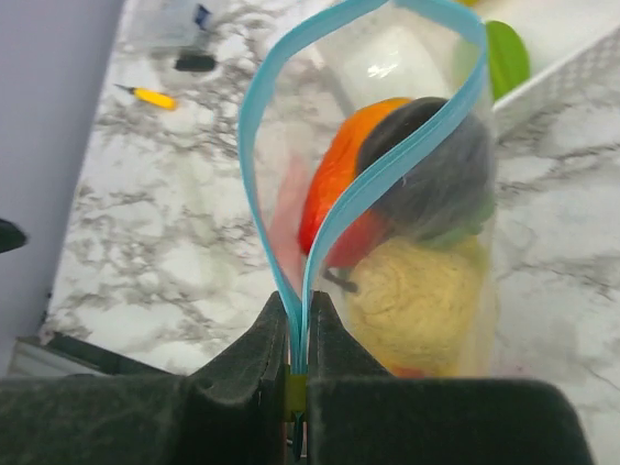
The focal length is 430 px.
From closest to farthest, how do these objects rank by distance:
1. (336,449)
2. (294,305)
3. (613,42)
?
(336,449) < (294,305) < (613,42)

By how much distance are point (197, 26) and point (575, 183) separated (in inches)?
20.39

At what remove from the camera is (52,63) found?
0.727m

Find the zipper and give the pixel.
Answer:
[317,229]

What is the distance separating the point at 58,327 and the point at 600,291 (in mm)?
729

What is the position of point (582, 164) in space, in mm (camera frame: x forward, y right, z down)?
(382, 246, -62)

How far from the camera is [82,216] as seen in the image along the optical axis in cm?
70.5

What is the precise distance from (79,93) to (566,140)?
0.761 metres

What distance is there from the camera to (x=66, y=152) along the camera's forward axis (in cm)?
75.7

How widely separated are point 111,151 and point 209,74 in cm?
21.2

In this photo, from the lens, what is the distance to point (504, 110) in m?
0.370

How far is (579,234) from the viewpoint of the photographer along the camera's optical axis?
371 mm

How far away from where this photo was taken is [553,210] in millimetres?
385

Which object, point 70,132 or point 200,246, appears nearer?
point 200,246

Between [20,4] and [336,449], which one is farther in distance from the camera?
[20,4]

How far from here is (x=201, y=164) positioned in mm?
603

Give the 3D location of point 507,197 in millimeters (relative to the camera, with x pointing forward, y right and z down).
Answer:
(406, 188, -33)

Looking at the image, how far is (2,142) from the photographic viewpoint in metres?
0.675
